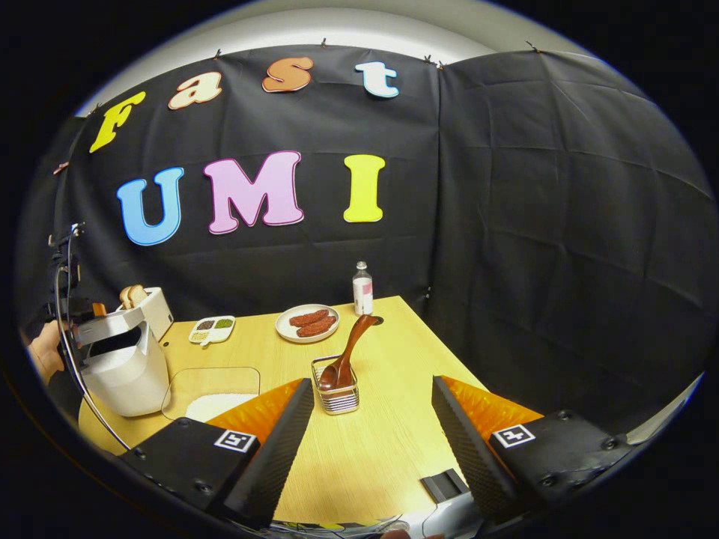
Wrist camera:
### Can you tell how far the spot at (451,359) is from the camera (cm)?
approximately 51.3 cm

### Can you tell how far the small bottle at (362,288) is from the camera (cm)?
approximately 71.8 cm

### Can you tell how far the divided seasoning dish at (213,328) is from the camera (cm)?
approximately 67.6 cm

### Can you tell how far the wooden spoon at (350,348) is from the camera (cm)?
approximately 42.6 cm

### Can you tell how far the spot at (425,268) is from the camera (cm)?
approximately 106.7 cm

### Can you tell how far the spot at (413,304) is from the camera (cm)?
approximately 110.9 cm

